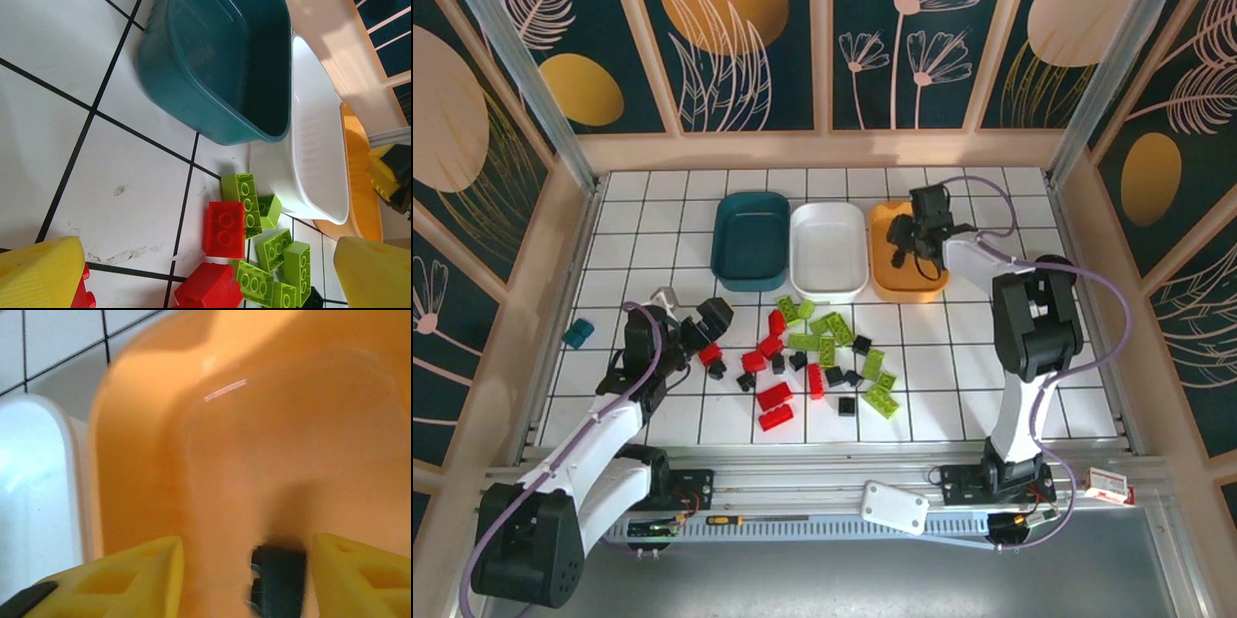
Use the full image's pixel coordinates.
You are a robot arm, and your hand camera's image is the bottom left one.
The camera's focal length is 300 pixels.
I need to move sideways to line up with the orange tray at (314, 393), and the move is 4.1 cm to the right.
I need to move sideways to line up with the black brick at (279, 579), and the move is 1.6 cm to the right.
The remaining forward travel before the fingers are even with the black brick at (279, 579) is 2.4 cm.
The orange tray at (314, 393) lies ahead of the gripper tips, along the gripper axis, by 9.5 cm.
